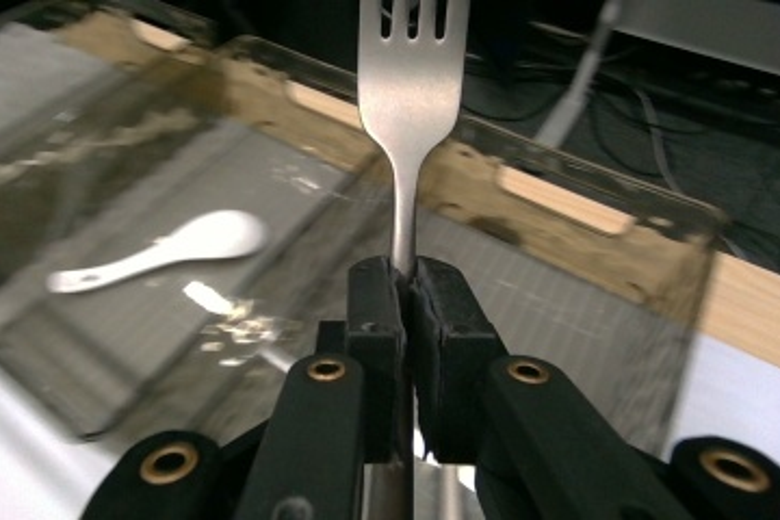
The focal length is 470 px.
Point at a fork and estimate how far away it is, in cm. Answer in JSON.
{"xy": [408, 83], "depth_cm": 8.7}
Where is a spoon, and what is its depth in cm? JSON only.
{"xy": [226, 232], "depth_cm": 32.0}
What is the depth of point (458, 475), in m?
0.235
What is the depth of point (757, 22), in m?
1.270
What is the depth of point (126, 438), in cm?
24.9
